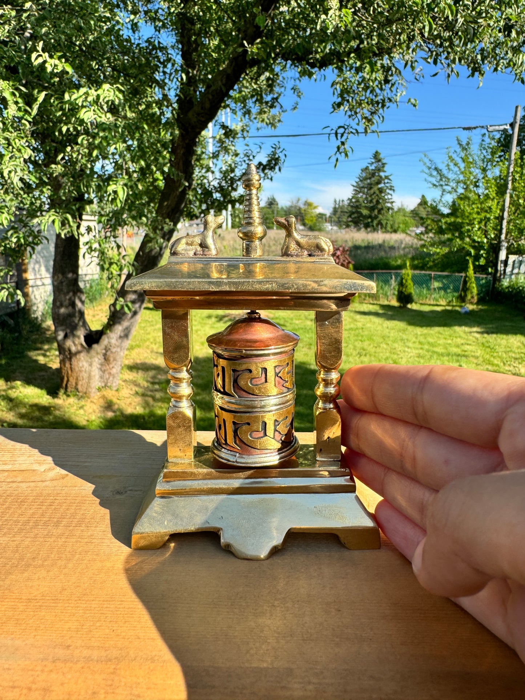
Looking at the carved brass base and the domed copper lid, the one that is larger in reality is the carved brass base.
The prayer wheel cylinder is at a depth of 225 millimeters.
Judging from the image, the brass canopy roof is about 79 millimeters long.
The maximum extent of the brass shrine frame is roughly 133 millimeters.
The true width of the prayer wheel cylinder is 28 millimeters.
